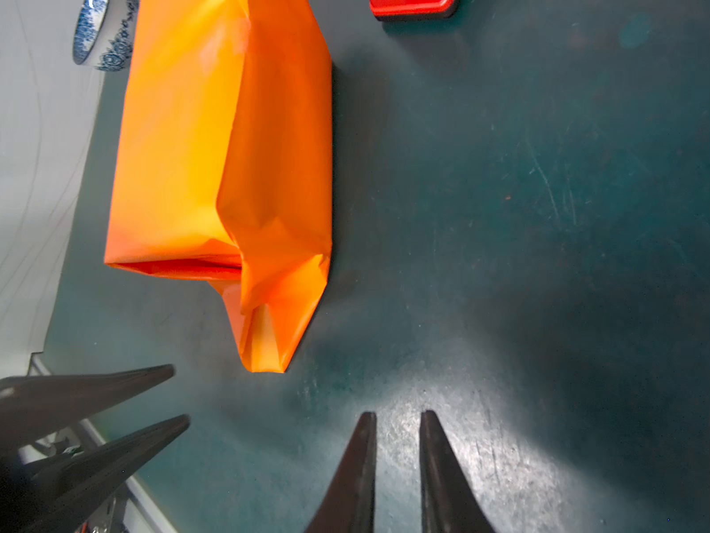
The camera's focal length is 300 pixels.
Find out if the spot at x=151, y=507 is farther than 50 cm from the camera
Reply YES or NO.
Answer:
NO
The spot at x=687, y=493 vs the spot at x=463, y=415: is the first one nearer the camera? Reply YES or NO.
Answer:
YES
In this photo, does the spot at x=526, y=81 lie less than 6 cm from the point the shot was taken from? Reply YES or NO.
Answer:
NO
Checking: how far is the spot at x=534, y=337 from my camera right now? I need it in cm. Tell me briefly.
Answer:
Roughly 12.6 cm.
how far away is the spot at x=471, y=226 from the camera in this shot
I need it in cm. Tell me briefly.
Answer:
14.9 cm, roughly.
Estimate depth: the spot at x=607, y=503. I need it in cm. Tell me briefly.
Answer:
Close to 10.5 cm.
